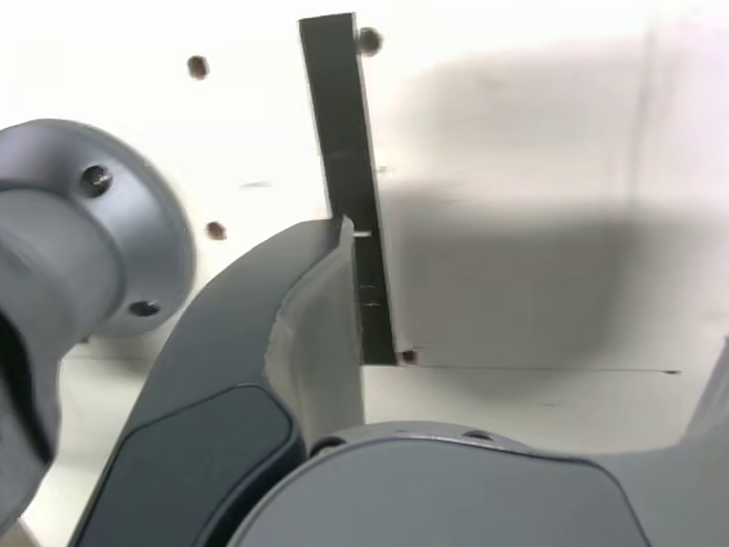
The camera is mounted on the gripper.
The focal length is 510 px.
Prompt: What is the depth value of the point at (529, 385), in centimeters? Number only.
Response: 23.2

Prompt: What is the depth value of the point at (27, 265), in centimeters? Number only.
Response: 16.4

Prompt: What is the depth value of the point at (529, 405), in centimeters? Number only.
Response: 23.8

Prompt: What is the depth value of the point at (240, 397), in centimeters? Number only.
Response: 7.2

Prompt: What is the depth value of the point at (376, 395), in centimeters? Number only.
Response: 25.0

